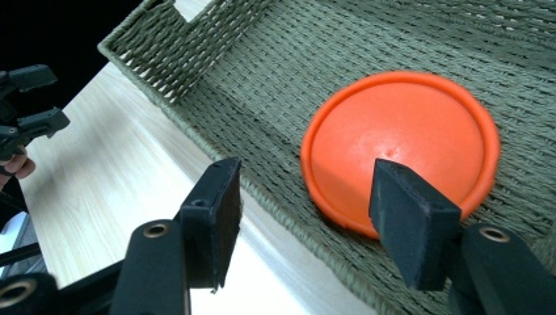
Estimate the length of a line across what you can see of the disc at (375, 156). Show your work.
Real span: about 15.4 cm
Endpoints: (302, 173), (496, 129)
Span in the image = sqrt((496 - 302)^2 + (173 - 129)^2) = 199 px
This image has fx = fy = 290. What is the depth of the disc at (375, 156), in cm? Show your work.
Distance = focal length * real span / span in the image = 290 * 15.4 / 199 = 22.4 cm
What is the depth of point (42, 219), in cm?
39.8
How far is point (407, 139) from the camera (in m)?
0.242
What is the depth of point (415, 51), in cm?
28.5
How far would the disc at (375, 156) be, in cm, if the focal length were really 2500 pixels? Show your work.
Distance = focal length * real span / span in the image = 2500 * 15.4 / 199 = 193.5 cm
